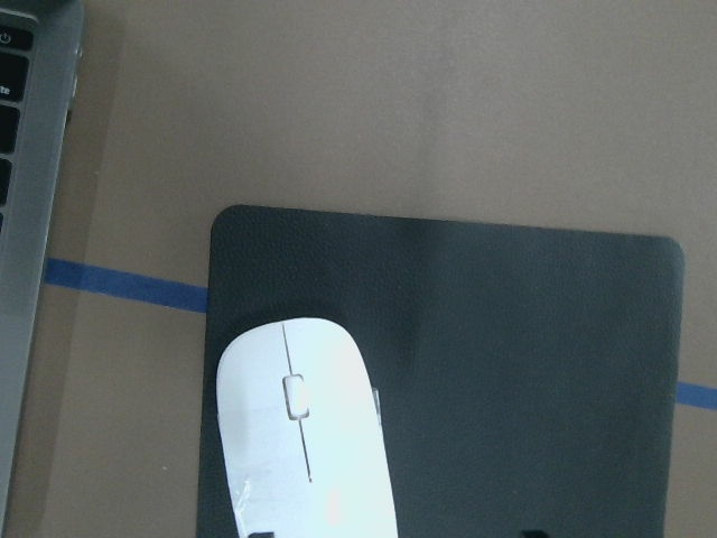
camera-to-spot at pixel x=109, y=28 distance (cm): 20
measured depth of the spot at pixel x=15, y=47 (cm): 19
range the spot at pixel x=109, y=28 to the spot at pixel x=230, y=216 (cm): 8
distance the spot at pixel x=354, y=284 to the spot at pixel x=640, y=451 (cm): 15
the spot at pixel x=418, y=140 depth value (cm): 22
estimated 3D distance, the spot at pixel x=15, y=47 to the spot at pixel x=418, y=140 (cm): 15
